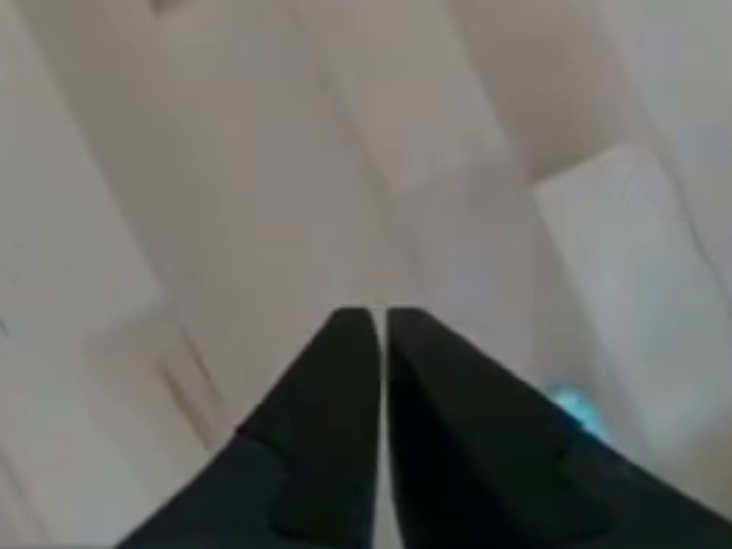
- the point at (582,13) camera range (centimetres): 33.3
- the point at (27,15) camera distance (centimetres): 34.8
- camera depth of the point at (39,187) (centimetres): 36.9
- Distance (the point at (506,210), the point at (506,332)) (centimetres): 4.9
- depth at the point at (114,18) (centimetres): 34.6
